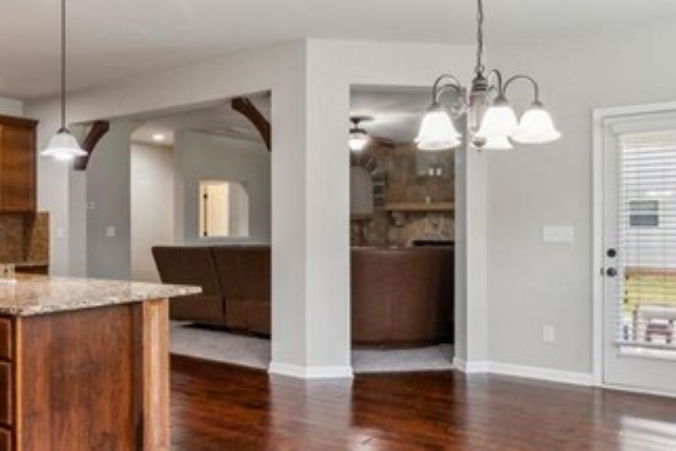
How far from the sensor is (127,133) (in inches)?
307

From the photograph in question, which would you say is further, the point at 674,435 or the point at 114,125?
the point at 114,125

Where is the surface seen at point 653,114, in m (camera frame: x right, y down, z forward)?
(2.21, -0.78, 4.90)

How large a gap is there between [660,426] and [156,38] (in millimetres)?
4372

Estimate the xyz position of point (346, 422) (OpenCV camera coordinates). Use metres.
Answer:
(0.04, 1.20, 4.01)

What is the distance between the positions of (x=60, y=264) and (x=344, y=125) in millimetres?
3881

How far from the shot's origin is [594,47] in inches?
201

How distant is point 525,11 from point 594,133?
1076 mm

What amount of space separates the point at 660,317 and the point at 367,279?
241 centimetres

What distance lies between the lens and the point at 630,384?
4966mm

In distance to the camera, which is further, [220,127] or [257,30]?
[220,127]

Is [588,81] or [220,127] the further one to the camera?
[220,127]

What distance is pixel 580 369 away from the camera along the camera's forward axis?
5.15 meters

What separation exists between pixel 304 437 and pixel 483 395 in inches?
63.6

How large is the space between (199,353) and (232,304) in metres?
1.09

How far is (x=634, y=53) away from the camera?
4961 mm

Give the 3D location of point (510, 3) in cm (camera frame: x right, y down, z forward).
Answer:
(113, -148, 451)

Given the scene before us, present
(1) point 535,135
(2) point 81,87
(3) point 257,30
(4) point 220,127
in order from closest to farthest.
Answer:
1. (1) point 535,135
2. (3) point 257,30
3. (2) point 81,87
4. (4) point 220,127

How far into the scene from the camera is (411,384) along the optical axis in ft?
16.6

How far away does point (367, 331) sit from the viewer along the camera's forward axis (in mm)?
6325

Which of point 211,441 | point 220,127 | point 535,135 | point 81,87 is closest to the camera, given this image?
point 535,135

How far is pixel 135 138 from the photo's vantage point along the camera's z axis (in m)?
10.3

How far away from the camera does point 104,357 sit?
286 centimetres
